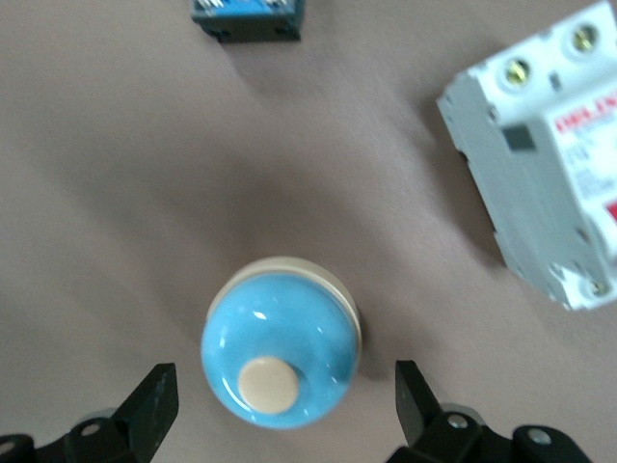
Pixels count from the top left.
Operator: Is the bell at (281, 354) at a distance of less than 1.9cm from the tips of the gripper fingers? Return a boolean.
Robot: False
